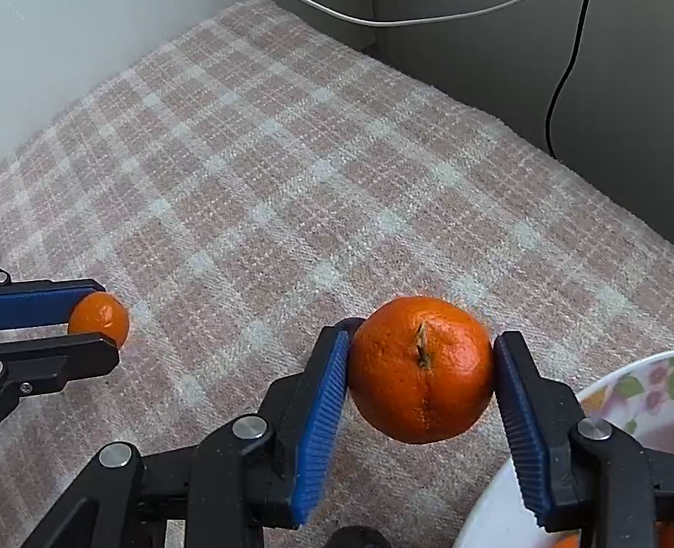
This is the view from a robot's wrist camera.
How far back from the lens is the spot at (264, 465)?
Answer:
About 7.9 cm.
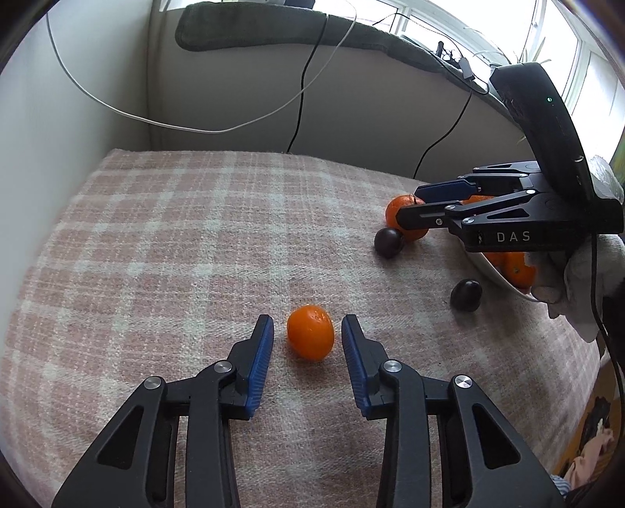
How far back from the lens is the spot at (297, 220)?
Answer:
About 18.5 cm.
